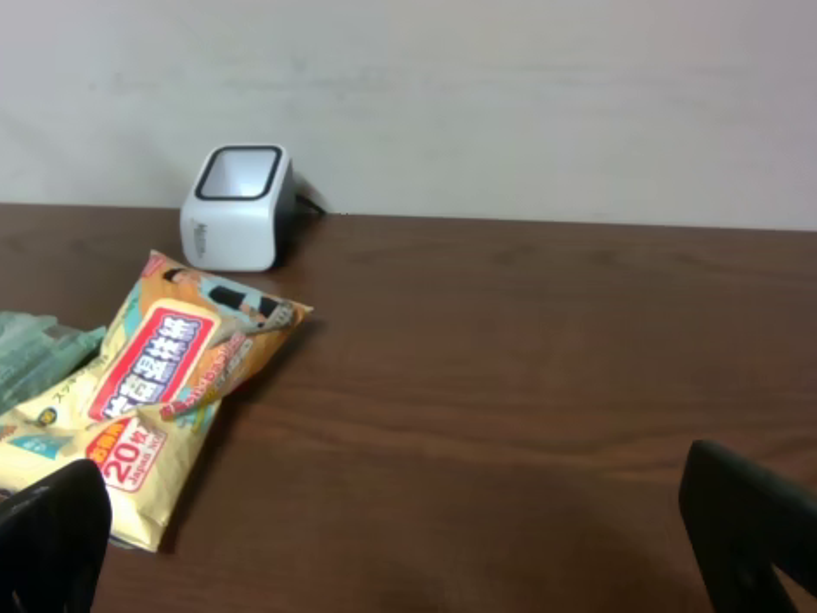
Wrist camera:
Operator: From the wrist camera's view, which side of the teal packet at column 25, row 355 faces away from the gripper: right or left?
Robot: Left
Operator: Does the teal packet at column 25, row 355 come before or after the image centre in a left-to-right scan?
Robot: Before
